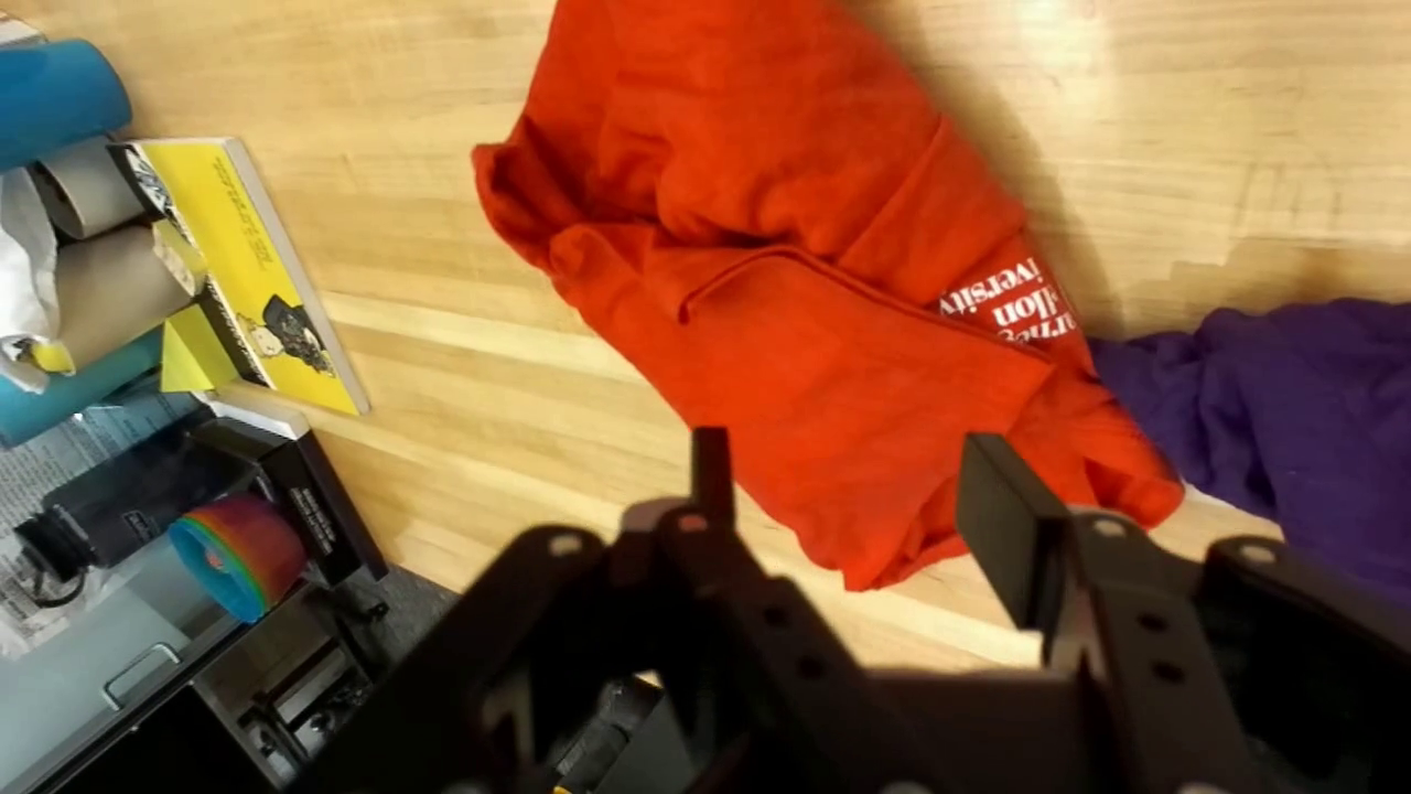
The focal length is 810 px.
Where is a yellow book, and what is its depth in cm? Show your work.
Position in the image: (193, 178)
Edge pixels: (170, 139), (329, 407)
Span in pixels = √((329 − 170)² + (407 − 139)²) = 312 px
Real span ≈ 23.2 cm
Depth = focal length × real span ÷ span in pixels = 810 × 23.2 ÷ 312 = 60.2 cm
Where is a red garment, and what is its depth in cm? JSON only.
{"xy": [752, 205], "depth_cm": 28.0}
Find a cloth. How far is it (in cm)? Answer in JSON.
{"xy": [1266, 398], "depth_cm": 23.5}
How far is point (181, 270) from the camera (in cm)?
67.4
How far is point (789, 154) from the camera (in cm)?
26.2
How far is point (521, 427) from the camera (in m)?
0.553
